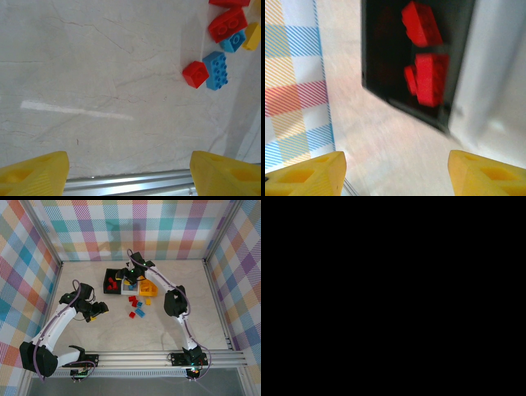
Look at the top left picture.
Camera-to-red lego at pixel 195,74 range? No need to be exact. About 257 mm from the camera.
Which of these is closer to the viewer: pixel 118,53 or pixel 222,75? Pixel 118,53, by the look of it.
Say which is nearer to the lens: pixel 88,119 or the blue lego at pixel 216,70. Closer: pixel 88,119
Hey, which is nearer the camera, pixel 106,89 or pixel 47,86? It looks like pixel 47,86 is nearer.
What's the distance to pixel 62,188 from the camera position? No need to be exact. Pixel 62,188 sits about 85 mm away.
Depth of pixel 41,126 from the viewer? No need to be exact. Its depth is about 210 mm.
